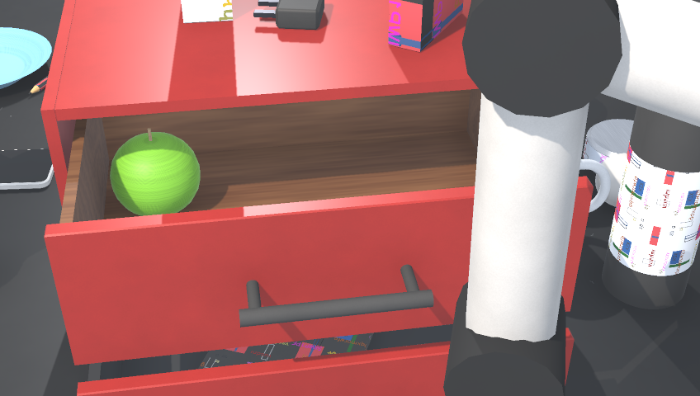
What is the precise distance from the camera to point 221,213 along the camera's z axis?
56.5 cm

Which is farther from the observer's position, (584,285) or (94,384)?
(584,285)

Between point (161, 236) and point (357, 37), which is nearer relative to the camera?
point (161, 236)

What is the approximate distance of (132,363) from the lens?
77.4 centimetres

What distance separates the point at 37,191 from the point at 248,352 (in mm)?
363

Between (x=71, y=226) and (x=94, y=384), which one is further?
(x=94, y=384)

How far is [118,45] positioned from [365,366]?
31.5 cm

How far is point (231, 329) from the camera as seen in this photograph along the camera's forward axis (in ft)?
2.009

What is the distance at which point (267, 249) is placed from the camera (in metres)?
0.578

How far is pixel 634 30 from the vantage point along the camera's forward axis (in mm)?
379

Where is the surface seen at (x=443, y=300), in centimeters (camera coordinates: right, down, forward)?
(6.3, 6.9, 62.7)

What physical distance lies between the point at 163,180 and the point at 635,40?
1.356 ft

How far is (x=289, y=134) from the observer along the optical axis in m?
0.819

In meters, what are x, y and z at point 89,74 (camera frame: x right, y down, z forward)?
(-0.192, -0.091, 0.686)

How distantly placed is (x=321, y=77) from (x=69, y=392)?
33.4cm

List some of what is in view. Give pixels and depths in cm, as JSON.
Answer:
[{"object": "charger", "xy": [293, 13], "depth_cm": 73.9}]

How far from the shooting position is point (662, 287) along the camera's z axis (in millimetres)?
832

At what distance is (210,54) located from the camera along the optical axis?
713mm
